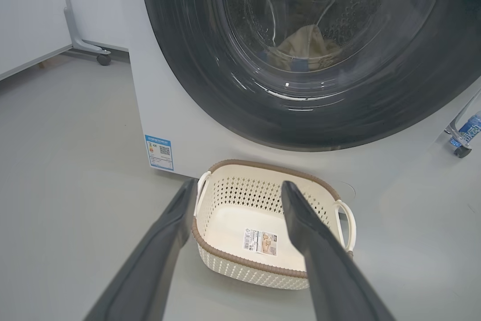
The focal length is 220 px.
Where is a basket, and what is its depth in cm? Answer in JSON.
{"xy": [247, 250], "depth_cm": 48.3}
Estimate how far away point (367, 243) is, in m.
0.540
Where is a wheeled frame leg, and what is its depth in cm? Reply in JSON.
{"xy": [79, 45], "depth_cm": 95.6}
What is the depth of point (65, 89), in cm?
84.0
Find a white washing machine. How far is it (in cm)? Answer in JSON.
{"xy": [319, 87], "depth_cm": 38.1}
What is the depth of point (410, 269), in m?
0.504
